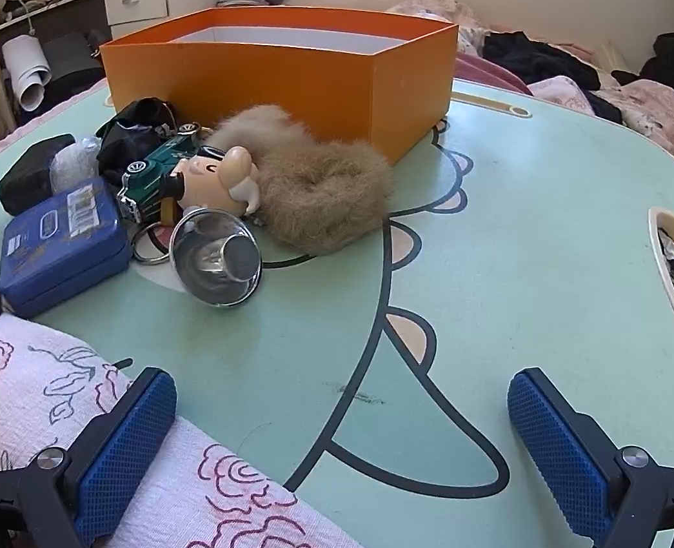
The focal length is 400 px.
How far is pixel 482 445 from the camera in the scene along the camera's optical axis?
11.2 cm

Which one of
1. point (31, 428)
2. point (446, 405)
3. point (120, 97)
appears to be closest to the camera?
point (31, 428)

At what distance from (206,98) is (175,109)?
0.127 feet

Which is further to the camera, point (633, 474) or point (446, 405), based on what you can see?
point (446, 405)

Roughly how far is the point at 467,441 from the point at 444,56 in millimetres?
240

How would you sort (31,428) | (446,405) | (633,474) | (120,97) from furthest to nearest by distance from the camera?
(120,97)
(446,405)
(31,428)
(633,474)

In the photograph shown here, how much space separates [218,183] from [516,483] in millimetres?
176

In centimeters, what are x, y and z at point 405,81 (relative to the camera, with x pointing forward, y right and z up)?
(20.1, 3.9, 10.8)

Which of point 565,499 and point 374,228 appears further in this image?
point 374,228

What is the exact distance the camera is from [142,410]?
0.09 metres

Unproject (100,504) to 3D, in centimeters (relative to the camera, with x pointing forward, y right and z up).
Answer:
(6.2, -5.0, -4.9)

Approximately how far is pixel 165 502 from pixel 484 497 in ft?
0.29

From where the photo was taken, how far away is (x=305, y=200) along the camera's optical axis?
175mm

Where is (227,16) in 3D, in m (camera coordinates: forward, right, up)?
(0.342, -0.116, 0.272)

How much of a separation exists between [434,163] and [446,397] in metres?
0.16

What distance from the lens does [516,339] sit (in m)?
0.14

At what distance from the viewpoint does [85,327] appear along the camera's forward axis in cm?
16.3

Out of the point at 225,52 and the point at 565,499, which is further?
the point at 225,52

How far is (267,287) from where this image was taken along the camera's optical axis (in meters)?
0.17

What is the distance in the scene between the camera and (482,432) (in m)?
0.12

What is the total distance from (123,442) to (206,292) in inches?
3.55

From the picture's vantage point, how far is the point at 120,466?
0.07m

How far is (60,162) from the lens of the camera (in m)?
0.21
